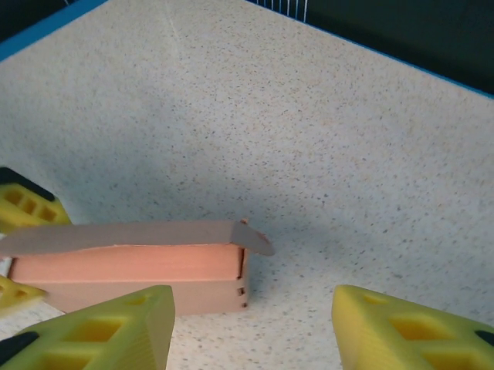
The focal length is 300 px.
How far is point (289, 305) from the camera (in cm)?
28.7
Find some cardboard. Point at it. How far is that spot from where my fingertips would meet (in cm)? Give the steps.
Where the fingertips would meet: pixel (252, 300), depth ≈ 9.3 cm
Cardboard: pixel (86, 265), depth ≈ 18.9 cm
Ahead = object depth - fingertip depth = 18.9 - 9.3 = 9.6 cm
Right of the fingertips ≈ -10.3 cm
Down from the fingertips ≈ 1.4 cm
Distance = sqrt(ahead^2 + right^2 + down^2) = sqrt(9.6^2 + (-10.3)^2 + 1.4^2) = 14.1 cm
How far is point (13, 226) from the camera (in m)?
0.206
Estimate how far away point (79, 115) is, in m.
0.450
